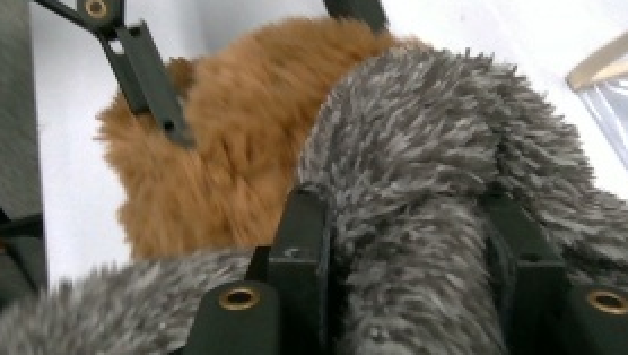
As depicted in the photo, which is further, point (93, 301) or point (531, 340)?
point (93, 301)

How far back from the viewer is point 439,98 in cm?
8.9

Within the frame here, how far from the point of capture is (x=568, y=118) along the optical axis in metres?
0.27

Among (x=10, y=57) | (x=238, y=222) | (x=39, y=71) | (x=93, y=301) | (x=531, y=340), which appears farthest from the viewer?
(x=10, y=57)

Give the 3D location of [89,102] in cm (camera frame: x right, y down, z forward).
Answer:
(-12.3, -4.1, 27.8)

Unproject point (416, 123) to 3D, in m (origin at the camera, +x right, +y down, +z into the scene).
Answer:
(0.019, -0.010, 0.087)

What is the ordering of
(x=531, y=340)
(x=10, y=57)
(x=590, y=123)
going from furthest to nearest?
(x=10, y=57) → (x=590, y=123) → (x=531, y=340)

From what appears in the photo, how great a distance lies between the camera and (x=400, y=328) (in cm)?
6.4

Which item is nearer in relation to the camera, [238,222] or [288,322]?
[288,322]

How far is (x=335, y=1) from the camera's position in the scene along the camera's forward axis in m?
0.16

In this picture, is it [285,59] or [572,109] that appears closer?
[285,59]

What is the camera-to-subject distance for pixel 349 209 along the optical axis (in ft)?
0.27

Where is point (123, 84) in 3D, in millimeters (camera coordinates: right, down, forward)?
(-54, -26, 142)

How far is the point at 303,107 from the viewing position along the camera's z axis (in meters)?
0.14

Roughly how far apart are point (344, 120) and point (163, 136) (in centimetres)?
7.2

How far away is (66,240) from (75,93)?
0.294 ft

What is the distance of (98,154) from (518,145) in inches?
9.00

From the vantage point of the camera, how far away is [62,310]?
3.71 inches

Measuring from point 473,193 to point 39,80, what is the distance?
0.923 feet

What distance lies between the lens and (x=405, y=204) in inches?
3.16

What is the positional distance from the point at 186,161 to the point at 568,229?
0.10 m

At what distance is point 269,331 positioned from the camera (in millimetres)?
61

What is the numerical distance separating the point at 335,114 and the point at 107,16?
0.08 meters
